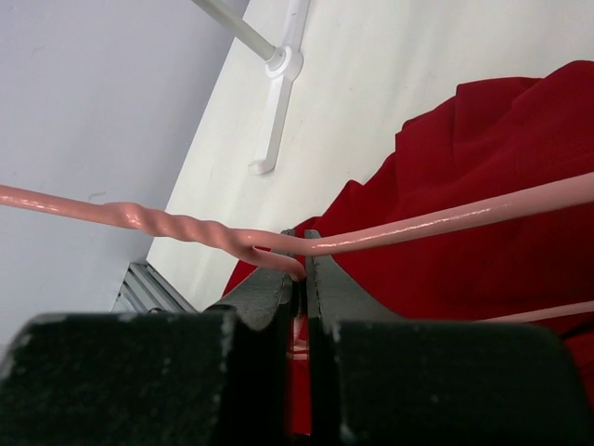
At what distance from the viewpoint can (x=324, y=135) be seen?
0.475 meters

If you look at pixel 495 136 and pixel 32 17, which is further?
pixel 32 17

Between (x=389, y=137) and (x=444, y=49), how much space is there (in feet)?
0.342

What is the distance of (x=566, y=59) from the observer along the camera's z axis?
29.1 centimetres

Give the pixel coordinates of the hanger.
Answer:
(445, 218)

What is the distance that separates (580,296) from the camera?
23.0cm

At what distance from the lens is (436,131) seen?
1.065ft

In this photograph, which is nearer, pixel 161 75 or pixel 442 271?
pixel 442 271

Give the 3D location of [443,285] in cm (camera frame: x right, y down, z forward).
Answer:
(11.1, 4.7, 28.5)

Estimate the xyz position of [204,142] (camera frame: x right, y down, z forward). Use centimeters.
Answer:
(-19.3, -16.5, 72.2)

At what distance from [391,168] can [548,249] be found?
0.501ft

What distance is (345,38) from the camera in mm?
498

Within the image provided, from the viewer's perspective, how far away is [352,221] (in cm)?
37.4

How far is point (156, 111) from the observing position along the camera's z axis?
756 mm

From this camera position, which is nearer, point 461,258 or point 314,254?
point 314,254

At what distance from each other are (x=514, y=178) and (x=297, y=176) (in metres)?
0.285

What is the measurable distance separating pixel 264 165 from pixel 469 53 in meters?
0.296

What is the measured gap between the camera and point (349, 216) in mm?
379
